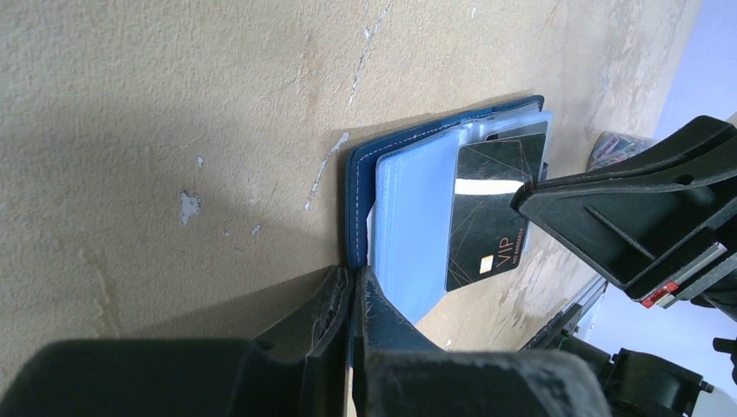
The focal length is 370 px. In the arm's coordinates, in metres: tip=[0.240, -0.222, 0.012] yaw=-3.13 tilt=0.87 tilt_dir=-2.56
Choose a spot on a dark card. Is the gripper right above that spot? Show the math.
Dark card: pixel (500, 162)
Where the gripper would land: (342, 268)
Gap right in the image ≈ 0.091 m
Gap up in the image ≈ 0.030 m
Image right, in the arm's axes = (cos(yaw), sin(yaw)) = (cos(-3.13), sin(-3.13)) = (-1.000, -0.012)
Image up, in the arm's axes = (-sin(yaw), cos(yaw)) = (0.012, -1.000)
Move = gap right × image right + gap up × image up = 0.091 × (-1.000, -0.012) + 0.030 × (0.012, -1.000) = (-0.091, -0.031) m
Goal = tip + move = (0.240, -0.222) + (-0.091, -0.031) = (0.149, -0.253) m
Length of the move = √((-0.091)² + (-0.031)²) = 0.096 m
Lined up (within 0.02 m)? 0.096 ≥ 0.02, so no
